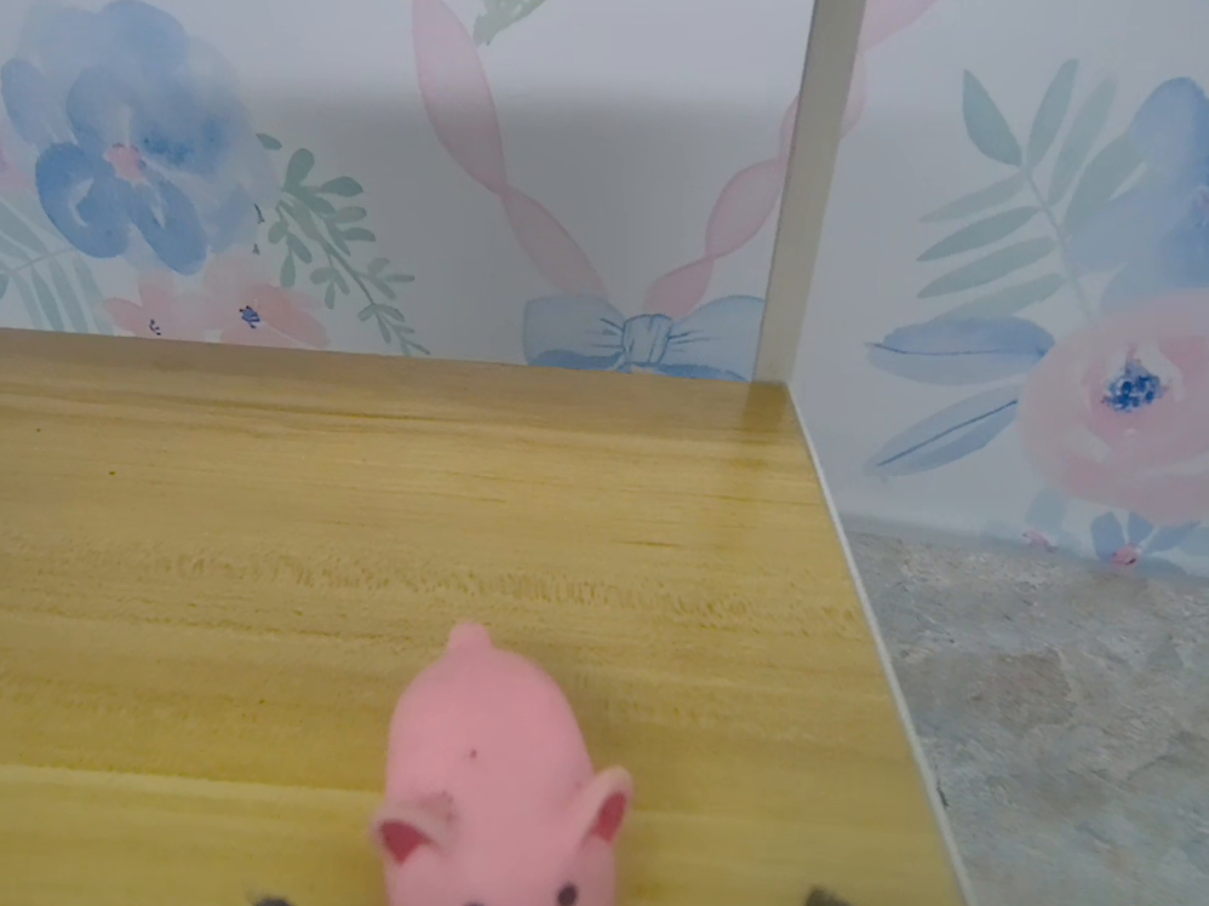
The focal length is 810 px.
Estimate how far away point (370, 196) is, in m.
0.446
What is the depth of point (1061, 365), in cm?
42.6
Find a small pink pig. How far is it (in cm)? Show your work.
Position in the image: (494, 826)
Endpoints: (376, 816), (613, 858)
Apparent span = sqrt((613 - 376)^2 + (858 - 816)^2) = 241 px
True span ≈ 3.0 cm
Depth = focal length * true span / apparent span = 810 * 3.0 / 241 = 10.1 cm
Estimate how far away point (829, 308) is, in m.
0.433
